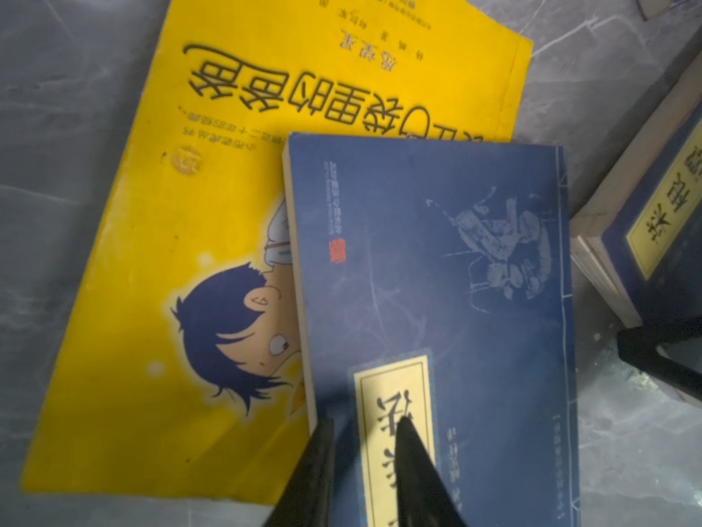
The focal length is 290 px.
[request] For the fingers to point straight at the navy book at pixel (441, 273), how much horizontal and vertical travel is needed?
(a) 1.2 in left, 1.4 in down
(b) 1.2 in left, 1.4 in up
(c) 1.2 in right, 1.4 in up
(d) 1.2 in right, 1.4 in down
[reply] (c)
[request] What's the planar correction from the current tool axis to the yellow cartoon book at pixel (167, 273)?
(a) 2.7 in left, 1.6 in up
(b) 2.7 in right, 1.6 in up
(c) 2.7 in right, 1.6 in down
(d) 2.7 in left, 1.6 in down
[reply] (a)
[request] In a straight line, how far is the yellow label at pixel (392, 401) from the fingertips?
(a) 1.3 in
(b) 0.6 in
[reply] (b)
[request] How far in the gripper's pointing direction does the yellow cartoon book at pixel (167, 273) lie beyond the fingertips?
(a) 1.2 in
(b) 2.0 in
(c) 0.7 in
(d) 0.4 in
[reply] (a)
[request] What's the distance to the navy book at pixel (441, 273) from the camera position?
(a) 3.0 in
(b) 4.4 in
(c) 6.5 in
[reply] (b)
